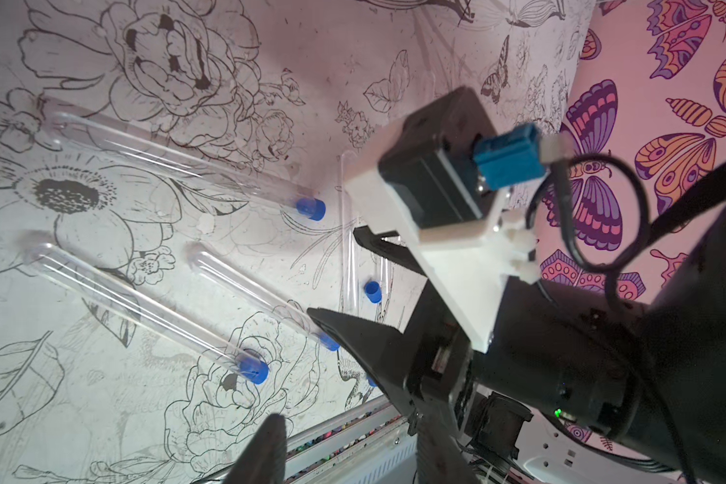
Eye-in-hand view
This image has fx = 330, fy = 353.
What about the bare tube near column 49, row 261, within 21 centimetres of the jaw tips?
Yes
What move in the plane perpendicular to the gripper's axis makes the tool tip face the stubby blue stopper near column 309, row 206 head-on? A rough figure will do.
Left by 3 centimetres, up by 0 centimetres
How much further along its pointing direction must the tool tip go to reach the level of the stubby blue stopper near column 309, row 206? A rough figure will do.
17 centimetres
